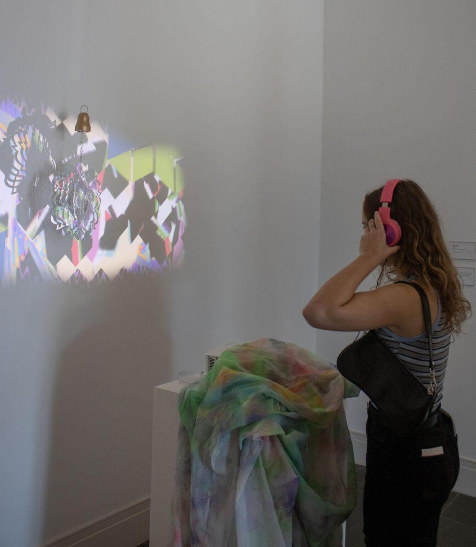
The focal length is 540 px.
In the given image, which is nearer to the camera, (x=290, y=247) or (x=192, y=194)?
(x=192, y=194)

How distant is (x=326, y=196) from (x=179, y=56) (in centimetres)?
154

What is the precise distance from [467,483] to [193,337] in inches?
73.9

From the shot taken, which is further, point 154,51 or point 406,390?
point 154,51

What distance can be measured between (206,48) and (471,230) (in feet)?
6.09

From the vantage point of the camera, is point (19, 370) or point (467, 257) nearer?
point (19, 370)

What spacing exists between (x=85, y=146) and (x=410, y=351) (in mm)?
1587

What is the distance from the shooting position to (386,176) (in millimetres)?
3576

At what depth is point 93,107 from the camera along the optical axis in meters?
2.34

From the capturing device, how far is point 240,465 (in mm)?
1608

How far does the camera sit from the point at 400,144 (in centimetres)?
351

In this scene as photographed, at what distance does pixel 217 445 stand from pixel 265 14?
2746 millimetres

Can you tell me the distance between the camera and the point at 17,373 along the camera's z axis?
6.95 ft

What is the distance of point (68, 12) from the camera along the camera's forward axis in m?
2.23

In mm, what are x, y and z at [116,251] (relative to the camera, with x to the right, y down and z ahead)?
(-558, -99, 2484)

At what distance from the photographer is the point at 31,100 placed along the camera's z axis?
2.11 m

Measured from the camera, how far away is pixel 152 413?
2.73 m

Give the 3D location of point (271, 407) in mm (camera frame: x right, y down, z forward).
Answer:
(103, 411, 1655)

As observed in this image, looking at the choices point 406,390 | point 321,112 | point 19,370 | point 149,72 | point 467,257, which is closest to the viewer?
point 406,390

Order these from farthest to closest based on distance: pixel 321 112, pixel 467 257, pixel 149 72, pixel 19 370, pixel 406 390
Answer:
pixel 321 112 → pixel 467 257 → pixel 149 72 → pixel 19 370 → pixel 406 390

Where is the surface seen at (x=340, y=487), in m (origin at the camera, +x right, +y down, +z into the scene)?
(0.33, 0.68, 1.72)

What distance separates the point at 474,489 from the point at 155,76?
2.94 m

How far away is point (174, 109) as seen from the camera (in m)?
2.75
